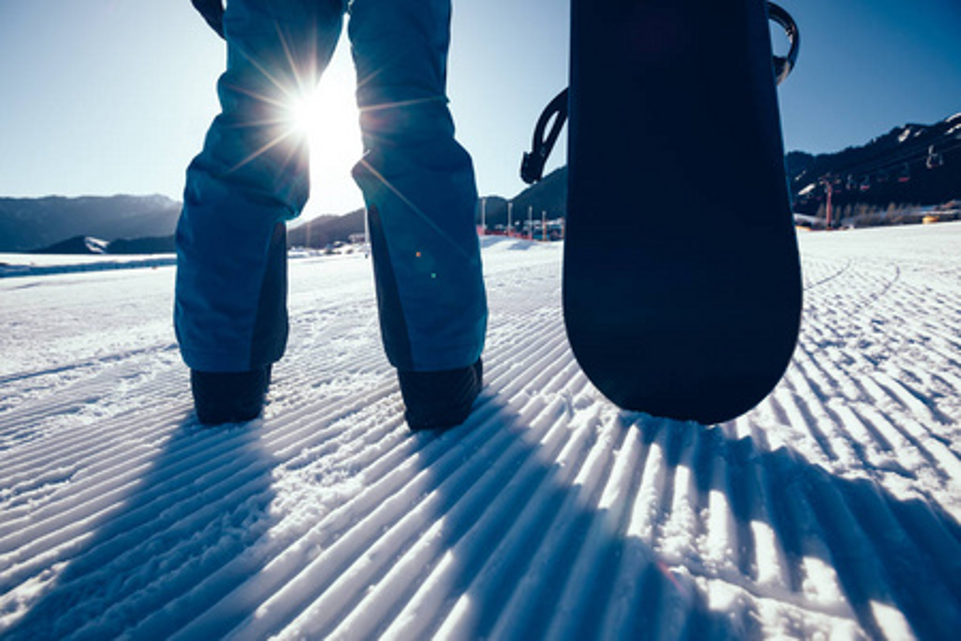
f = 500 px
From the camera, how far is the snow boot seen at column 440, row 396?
From the look of it, the snow boot seen at column 440, row 396 is 69.8 centimeters from the camera.
